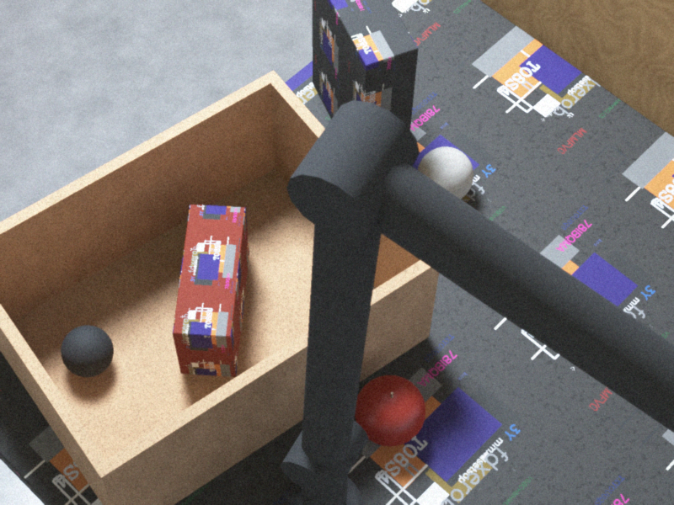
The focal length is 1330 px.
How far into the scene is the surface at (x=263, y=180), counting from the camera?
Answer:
1.60 metres
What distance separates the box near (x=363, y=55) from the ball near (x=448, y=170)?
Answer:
0.19 metres
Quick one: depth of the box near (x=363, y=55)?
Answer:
1.43 metres
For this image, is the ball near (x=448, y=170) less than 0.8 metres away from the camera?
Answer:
no
